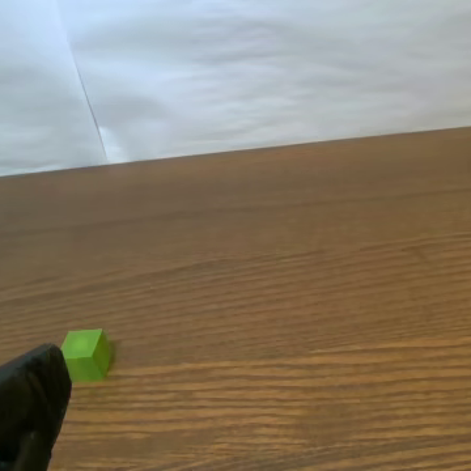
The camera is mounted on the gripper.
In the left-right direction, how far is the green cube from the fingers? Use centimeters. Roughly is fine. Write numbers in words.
fourteen centimetres left
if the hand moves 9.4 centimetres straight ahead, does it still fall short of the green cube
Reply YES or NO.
YES
